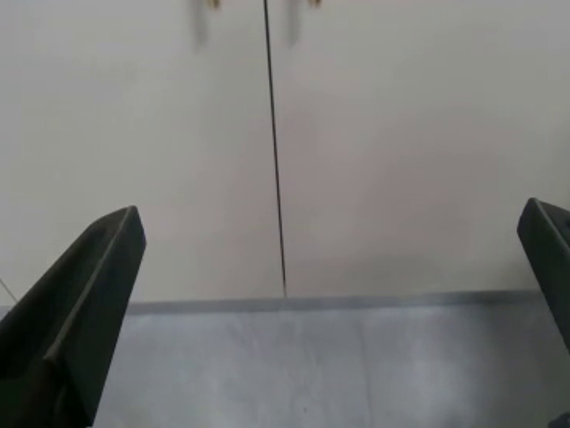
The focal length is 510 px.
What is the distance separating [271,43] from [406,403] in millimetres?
574

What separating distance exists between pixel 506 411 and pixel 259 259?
1.474ft

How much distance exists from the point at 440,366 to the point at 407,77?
1.668ft

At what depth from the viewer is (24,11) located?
1.445ft

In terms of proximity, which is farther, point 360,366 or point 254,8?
point 360,366

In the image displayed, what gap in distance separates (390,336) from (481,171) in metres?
0.369

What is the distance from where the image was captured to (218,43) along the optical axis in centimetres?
46.6

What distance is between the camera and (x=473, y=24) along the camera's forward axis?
459 millimetres

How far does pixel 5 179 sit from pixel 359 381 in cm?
57.4

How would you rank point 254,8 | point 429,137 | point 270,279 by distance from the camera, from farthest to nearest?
point 270,279, point 429,137, point 254,8

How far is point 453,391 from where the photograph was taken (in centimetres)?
78.0

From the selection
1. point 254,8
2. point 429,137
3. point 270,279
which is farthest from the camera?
point 270,279

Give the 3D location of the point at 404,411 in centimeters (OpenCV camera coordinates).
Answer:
(18.3, 30.3, 76.1)

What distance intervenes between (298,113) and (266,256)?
237 millimetres

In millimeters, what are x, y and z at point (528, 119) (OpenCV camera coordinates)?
(258, -100, 539)

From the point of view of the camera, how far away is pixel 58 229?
2.112ft

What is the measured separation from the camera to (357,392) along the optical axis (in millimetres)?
786

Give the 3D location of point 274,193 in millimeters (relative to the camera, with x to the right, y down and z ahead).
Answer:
(-13, -24, 609)

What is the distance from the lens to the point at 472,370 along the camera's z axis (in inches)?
31.61

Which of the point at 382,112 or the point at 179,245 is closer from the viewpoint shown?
the point at 382,112

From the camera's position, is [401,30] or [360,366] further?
[360,366]

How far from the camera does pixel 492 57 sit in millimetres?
483

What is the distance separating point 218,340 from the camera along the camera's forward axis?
33.74 inches
